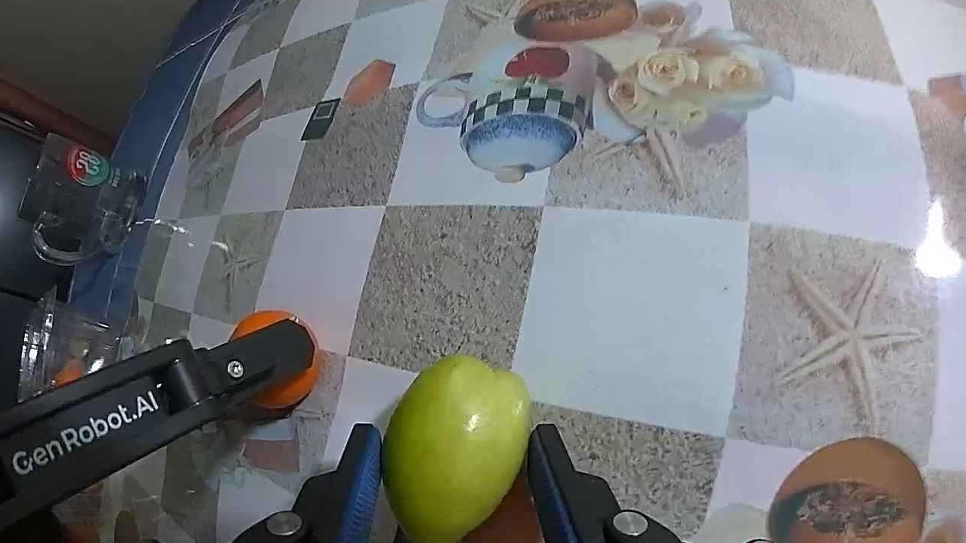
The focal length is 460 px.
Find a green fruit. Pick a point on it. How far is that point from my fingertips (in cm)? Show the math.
Where the fingertips would meet: at (452, 446), depth ≈ 12.9 cm
Green fruit: at (461, 424), depth ≈ 10.5 cm
Ahead = object depth - fingertip depth = 10.5 - 12.9 = -2.4 cm
Right of the fingertips ≈ 0.2 cm
Down from the fingertips ≈ -1.2 cm
Total distance = sqrt(ahead^2 + right^2 + down^2) = sqrt((-2.4)^2 + 0.2^2 + (-1.2)^2) = 2.7 cm
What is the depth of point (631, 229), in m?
0.132
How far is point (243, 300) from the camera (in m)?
0.220
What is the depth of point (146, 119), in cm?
41.9
